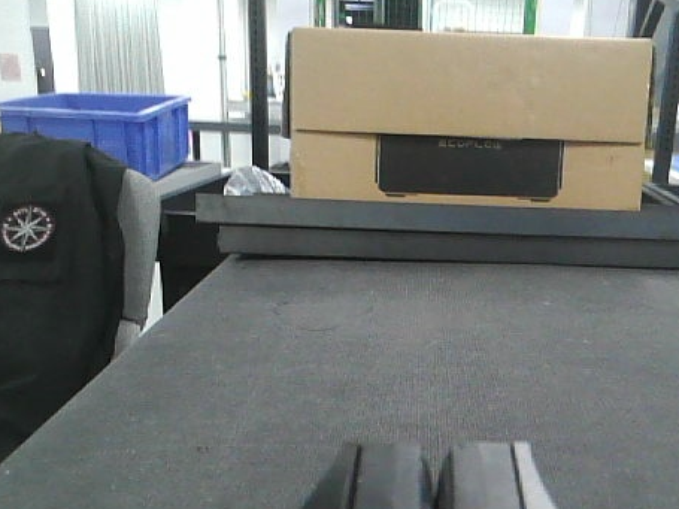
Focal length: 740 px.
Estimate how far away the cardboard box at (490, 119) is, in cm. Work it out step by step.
Real size ≈ 44.7 cm
Edge pixels: (289, 112), (644, 125)
Size in pixels = √((644 - 289)² + (125 - 112)²) = 355 px
Depth = focal length · real size / size in pixels = 740 · 44.7 / 355 = 93.2 cm
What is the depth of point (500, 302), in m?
0.796
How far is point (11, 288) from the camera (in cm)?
98.5
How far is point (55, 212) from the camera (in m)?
1.022
